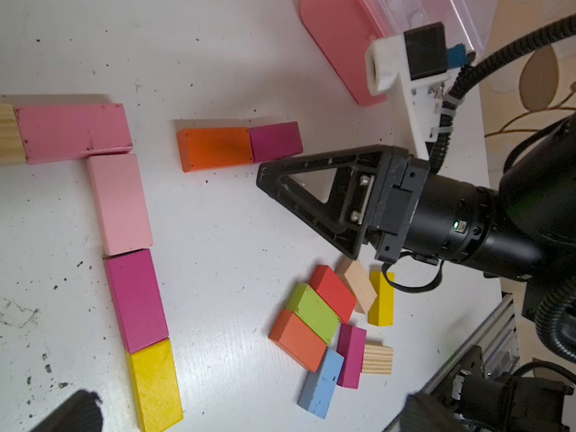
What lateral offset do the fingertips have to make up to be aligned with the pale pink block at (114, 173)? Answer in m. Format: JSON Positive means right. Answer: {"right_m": -0.091}
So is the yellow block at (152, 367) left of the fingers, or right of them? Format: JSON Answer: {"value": "left"}
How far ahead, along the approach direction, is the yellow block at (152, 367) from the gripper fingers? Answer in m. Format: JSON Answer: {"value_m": 0.092}
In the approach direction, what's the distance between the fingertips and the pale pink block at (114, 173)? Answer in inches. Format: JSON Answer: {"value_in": 5.4}
